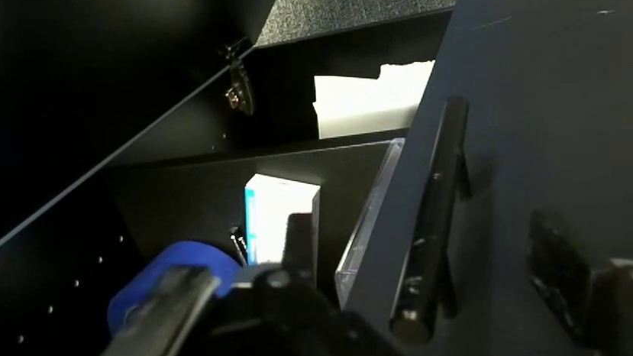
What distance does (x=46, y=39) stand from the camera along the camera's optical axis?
43.6 cm

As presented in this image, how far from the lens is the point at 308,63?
0.80 metres

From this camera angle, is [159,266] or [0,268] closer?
[0,268]

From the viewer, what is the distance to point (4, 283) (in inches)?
16.32

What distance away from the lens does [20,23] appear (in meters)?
0.41

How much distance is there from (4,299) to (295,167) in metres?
0.23

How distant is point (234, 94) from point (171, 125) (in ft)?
0.45

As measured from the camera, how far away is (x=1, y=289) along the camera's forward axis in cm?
41.3

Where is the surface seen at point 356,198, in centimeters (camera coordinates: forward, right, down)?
(44.6, 3.2, 1.6)

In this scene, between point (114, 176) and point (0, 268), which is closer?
point (0, 268)

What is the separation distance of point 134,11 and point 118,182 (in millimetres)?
159

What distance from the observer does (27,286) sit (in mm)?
433

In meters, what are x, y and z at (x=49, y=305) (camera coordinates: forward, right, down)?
(0.449, -0.212, 0.101)

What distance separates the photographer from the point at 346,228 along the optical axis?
46.0 centimetres

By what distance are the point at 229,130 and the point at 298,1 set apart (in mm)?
283

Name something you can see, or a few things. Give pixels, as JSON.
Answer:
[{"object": "white-and-blue box", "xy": [282, 215]}]

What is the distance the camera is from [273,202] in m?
0.45

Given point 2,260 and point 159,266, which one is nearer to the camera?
point 2,260
